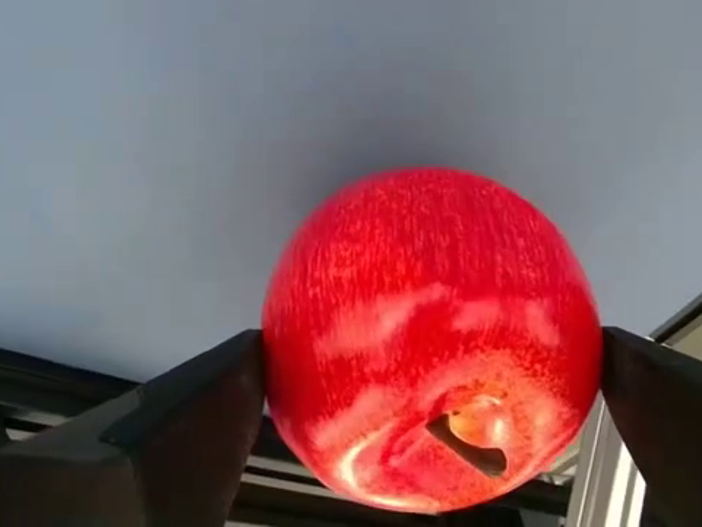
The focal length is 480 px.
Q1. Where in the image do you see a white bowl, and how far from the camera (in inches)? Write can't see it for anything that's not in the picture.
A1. can't see it

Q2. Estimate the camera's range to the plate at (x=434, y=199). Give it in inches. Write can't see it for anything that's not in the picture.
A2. can't see it

